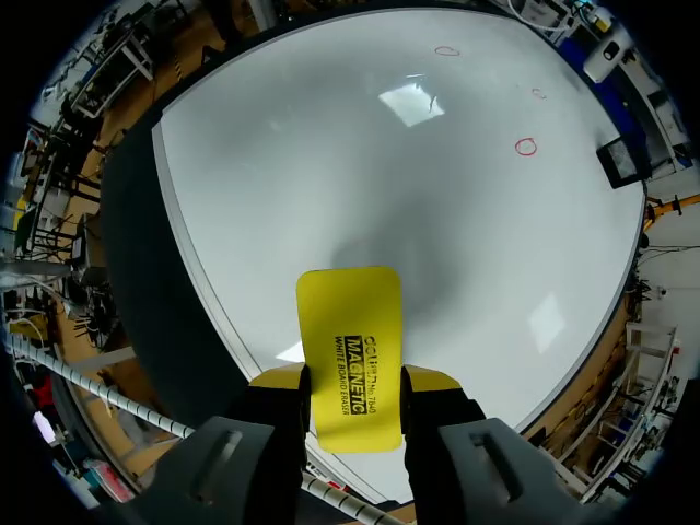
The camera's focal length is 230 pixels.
* **distance from the eraser located at (350, 354) to the spot at (304, 407):** 3.0 centimeters
* **depth of the eraser located at (350, 354):** 9.3 centimeters
* **the spot at (409, 277) camera depth:** 16.9 centimeters
* **the spot at (304, 407) camera depth:** 7.8 centimeters
